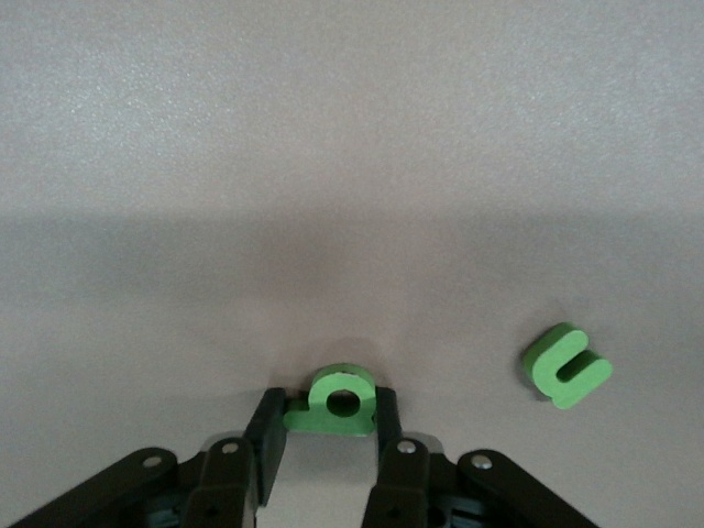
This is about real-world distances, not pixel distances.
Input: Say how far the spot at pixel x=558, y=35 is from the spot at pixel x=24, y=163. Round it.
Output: About 7 inches, straight-line.
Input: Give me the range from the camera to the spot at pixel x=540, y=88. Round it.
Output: The depth is 5 inches.
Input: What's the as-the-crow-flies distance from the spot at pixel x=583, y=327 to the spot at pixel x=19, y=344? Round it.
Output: Estimated: 8 inches.
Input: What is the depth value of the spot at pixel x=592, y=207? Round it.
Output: It's about 6 inches away.
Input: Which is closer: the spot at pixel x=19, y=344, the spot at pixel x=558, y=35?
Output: The spot at pixel x=558, y=35.
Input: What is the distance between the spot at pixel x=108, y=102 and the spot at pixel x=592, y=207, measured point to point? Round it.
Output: Close to 6 inches.
